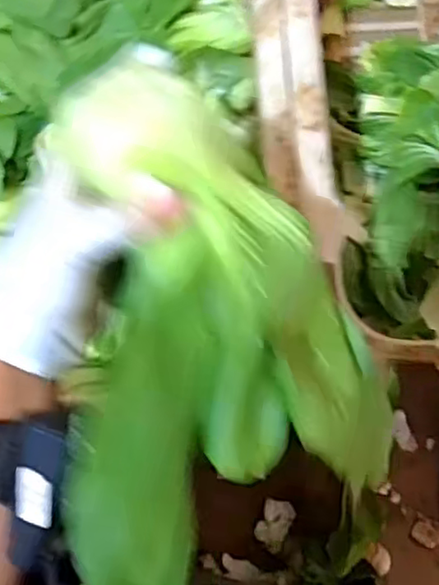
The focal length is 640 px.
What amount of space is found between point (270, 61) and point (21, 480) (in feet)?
1.137

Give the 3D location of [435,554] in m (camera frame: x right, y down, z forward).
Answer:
(0.238, 0.287, 0.706)

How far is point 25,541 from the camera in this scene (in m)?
0.281

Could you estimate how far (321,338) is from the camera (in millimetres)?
313

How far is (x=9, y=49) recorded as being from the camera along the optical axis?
1.970 feet

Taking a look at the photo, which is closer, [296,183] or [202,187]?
[202,187]

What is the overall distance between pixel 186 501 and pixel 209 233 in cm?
11.5

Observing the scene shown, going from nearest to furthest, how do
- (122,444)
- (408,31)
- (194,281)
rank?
(122,444) → (194,281) → (408,31)

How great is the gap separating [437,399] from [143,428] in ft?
1.887

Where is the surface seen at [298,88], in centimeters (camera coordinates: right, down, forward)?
(5.9, -15.2, 46.6)

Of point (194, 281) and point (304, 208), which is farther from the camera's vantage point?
point (304, 208)

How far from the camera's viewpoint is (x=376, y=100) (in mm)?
767

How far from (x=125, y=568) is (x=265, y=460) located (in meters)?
0.070

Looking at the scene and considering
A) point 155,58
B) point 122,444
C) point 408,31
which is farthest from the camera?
point 408,31

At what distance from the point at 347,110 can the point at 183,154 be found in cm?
57.5

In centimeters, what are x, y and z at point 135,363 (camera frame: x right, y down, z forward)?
(-3.2, 2.7, 25.0)

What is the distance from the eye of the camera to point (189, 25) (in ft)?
1.874

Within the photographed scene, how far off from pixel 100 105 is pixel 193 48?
0.324 m

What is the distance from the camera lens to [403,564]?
0.708 meters

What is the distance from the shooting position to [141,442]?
249mm

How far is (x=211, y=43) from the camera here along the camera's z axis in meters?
0.574

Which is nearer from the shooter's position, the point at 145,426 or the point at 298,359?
the point at 145,426

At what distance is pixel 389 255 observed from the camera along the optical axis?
2.243ft
